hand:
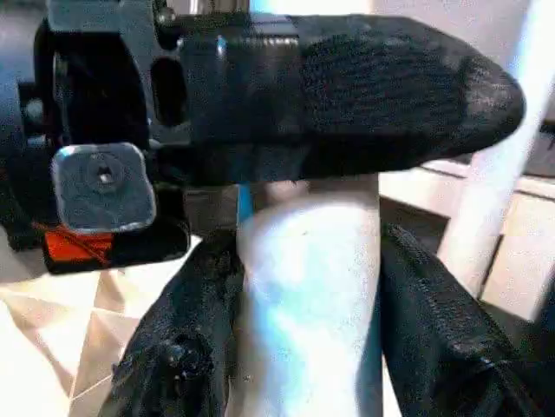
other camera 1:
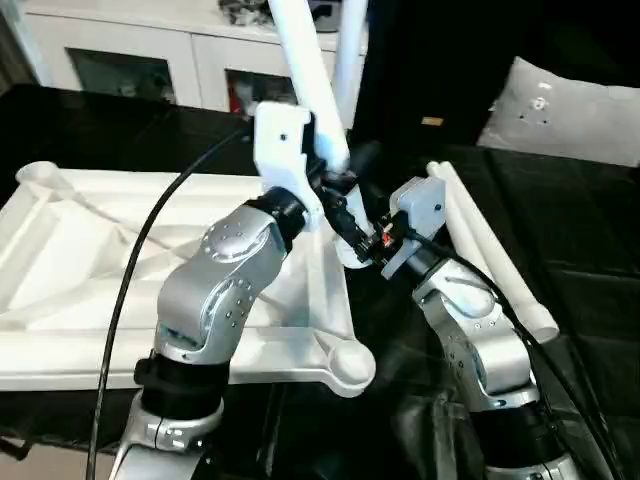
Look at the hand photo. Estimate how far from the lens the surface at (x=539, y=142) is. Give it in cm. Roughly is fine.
approximately 61 cm

